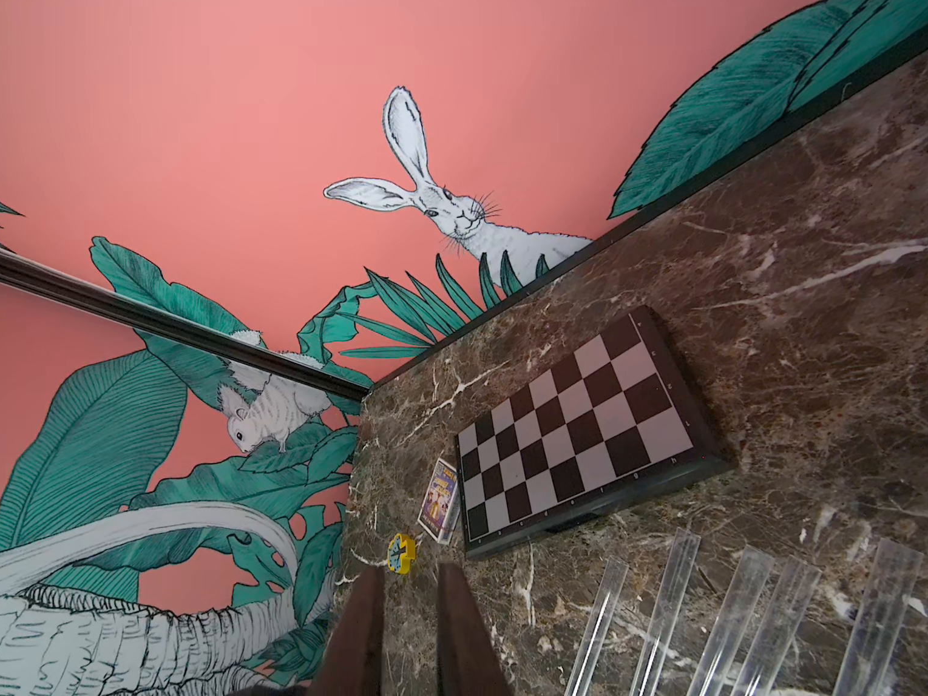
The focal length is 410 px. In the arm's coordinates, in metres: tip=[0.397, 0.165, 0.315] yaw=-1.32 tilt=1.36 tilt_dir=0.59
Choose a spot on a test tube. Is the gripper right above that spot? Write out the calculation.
Test tube: pixel (615, 568)
Spot straight below the gripper: (886, 661)
Offset right in the picture ≈ -0.139 m
Offset up in the picture ≈ 0.069 m
Picture right, in the arm's axes = (cos(yaw), sin(yaw)) = (cos(-1.32), sin(-1.32)) = (0.248, -0.969)
Picture up, in the arm's axes = (-sin(yaw), cos(yaw)) = (0.969, 0.248)
Move = offset right * picture right + offset up * picture up = -0.139 * (0.248, -0.969) + 0.069 * (0.969, 0.248) = (0.032, 0.152) m
Goal = tip + move = (0.397, 0.165) + (0.032, 0.152) = (0.429, 0.317) m
Length of the move = sqrt(0.032^2 + 0.152^2) = 0.155 m
Lined up (within 0.02 m)? 0.155 >= 0.02, so no
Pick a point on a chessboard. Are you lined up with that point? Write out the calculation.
Chessboard: pixel (598, 439)
Spot straight below the gripper: (886, 661)
Offset right in the picture ≈ -0.102 m
Offset up in the picture ≈ 0.156 m
Picture right, in the arm's axes = (cos(yaw), sin(yaw)) = (cos(-1.32), sin(-1.32)) = (0.248, -0.969)
Picture up, in the arm's axes = (-sin(yaw), cos(yaw)) = (0.969, 0.248)
Move = offset right * picture right + offset up * picture up = -0.102 * (0.248, -0.969) + 0.156 * (0.969, 0.248) = (0.126, 0.138) m
Goal = tip + move = (0.397, 0.165) + (0.126, 0.138) = (0.523, 0.303) m
Length of the move = sqrt(0.126^2 + 0.138^2) = 0.187 m
Lined up (within 0.02 m)? 0.187 >= 0.02, so no
